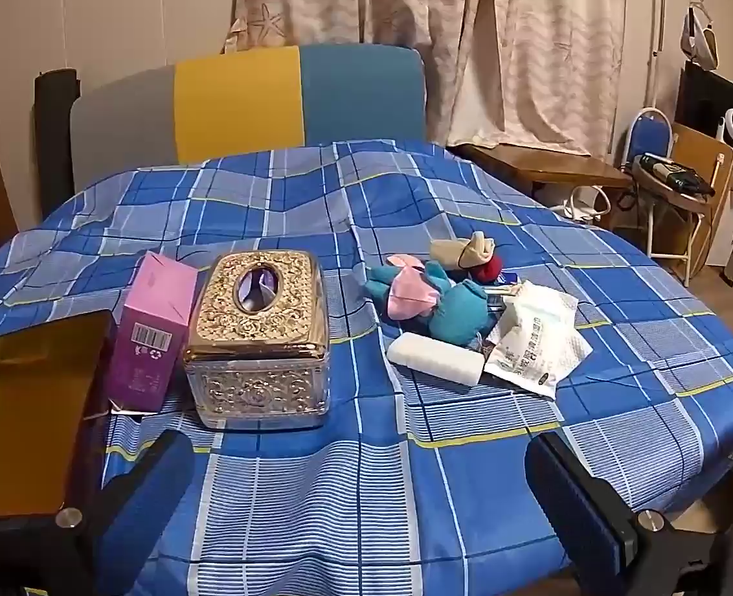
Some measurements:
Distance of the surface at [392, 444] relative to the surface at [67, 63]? 1.571 m
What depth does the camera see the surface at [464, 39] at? 1.089 m
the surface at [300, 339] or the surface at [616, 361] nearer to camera the surface at [300, 339]
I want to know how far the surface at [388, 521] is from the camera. 0.266 m
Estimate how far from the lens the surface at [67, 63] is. 0.927 m
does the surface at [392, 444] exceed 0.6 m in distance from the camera nope
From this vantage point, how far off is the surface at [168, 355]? 0.311 m
